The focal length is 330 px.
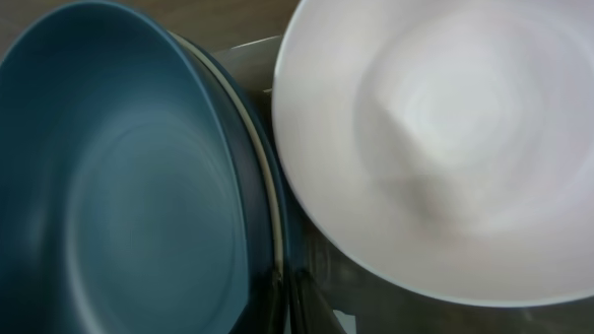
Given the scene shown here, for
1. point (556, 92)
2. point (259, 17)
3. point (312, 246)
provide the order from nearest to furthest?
point (556, 92)
point (312, 246)
point (259, 17)

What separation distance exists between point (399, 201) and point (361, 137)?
1.25 inches

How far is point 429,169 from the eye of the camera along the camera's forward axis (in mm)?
140

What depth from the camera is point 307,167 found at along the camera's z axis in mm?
127

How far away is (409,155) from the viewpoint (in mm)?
142

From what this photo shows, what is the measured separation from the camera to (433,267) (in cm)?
11.1

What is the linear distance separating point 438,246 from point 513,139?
0.05 metres

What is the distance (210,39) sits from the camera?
7.91 inches

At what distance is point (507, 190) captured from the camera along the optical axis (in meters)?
0.13

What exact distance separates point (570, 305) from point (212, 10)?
229mm

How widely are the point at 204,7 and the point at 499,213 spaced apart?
0.650 ft

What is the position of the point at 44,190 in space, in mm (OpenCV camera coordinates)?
(-157, 14, 201)

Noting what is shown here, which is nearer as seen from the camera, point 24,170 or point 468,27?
point 468,27

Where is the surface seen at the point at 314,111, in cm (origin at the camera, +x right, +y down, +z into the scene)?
(0.7, -2.3, 13.5)

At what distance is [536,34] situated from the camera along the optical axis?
0.13 m

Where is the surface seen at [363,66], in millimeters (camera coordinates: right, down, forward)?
(29, -44, 142)

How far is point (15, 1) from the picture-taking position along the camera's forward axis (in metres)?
0.31

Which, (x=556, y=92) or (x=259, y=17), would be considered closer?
(x=556, y=92)

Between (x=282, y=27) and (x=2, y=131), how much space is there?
16.8 cm

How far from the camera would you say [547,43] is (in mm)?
125

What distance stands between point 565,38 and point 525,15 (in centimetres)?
1.7

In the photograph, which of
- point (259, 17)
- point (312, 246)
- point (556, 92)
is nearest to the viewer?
point (556, 92)
